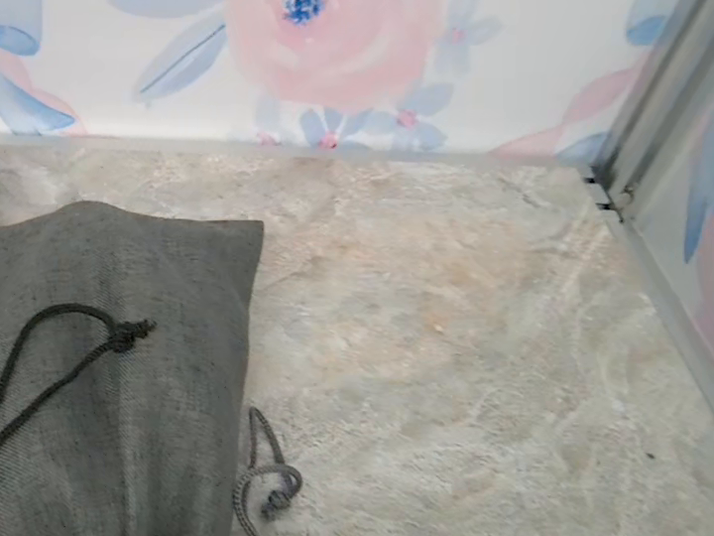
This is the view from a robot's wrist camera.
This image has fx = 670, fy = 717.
The distance from the camera to the grey pouch at x=101, y=462 is 25.6 cm.
The distance from the camera to the spot at pixel x=220, y=326 is 34.7 cm.
The distance from the camera to the spot at pixel x=128, y=307 is 31.9 cm.
